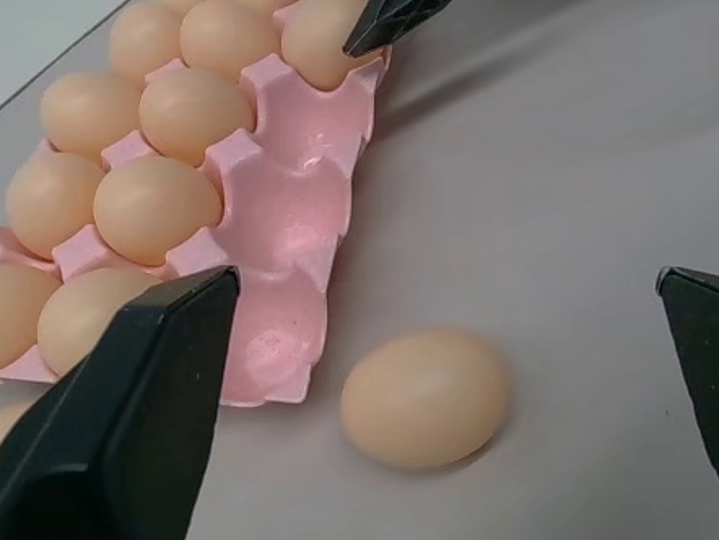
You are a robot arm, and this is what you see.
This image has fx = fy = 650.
The point at (311, 210) has a depth from the camera of 9.6 inches.
The distance of the point at (311, 210) from the point at (270, 8) is about 4.6 inches.
Relative to the camera, the point at (17, 396) sits at a depth of 9.4 inches.
